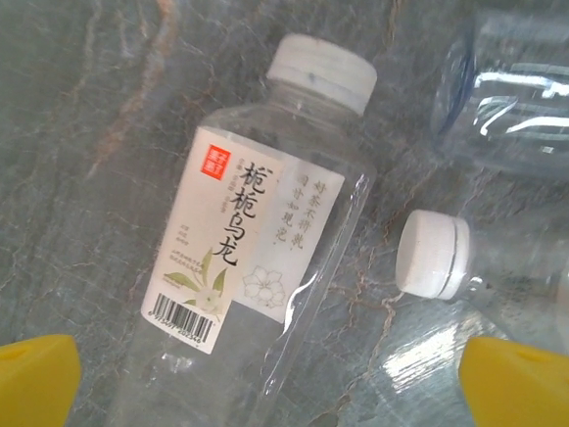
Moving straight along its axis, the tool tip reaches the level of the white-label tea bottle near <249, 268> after 5 centimetres.
